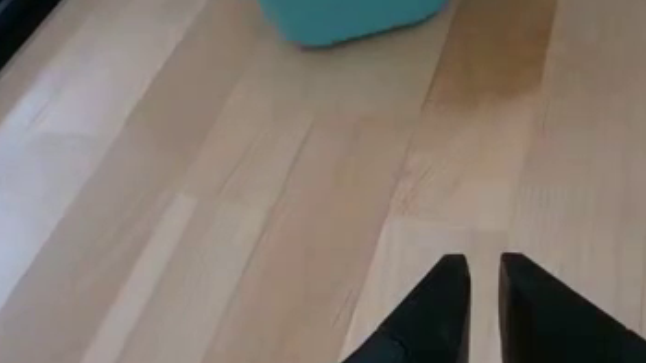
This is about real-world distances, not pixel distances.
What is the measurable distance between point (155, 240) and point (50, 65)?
14.7 centimetres

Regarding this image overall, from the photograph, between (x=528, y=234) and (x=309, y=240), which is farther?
(x=309, y=240)

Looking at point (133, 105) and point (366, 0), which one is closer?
point (366, 0)

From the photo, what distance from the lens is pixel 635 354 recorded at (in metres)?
0.063

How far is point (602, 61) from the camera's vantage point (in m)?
0.235

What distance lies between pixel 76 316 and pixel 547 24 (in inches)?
8.95

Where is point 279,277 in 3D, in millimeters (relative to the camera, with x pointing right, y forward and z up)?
(-15, 225, -35)

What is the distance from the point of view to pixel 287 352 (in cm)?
20.7

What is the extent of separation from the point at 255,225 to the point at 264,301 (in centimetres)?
3.4

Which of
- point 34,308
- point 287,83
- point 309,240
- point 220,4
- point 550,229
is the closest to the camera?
point 550,229

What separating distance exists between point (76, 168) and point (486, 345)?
20.1 centimetres

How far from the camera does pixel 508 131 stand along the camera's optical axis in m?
0.230

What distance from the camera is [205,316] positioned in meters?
0.225

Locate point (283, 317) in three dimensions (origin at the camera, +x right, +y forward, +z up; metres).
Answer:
(-0.013, 0.215, -0.048)

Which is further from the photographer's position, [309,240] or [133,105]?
[133,105]

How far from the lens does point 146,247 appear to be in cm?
25.2

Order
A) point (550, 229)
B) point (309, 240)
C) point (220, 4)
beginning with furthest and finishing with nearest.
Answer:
point (220, 4), point (309, 240), point (550, 229)

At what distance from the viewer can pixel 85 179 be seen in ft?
0.936

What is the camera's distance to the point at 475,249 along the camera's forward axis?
0.206 m

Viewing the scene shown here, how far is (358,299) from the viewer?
21.0 cm

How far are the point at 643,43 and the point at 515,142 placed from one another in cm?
7.4

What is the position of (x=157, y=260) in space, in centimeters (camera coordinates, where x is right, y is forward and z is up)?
(-6.3, 24.7, -3.1)

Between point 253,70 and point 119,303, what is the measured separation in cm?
12.2
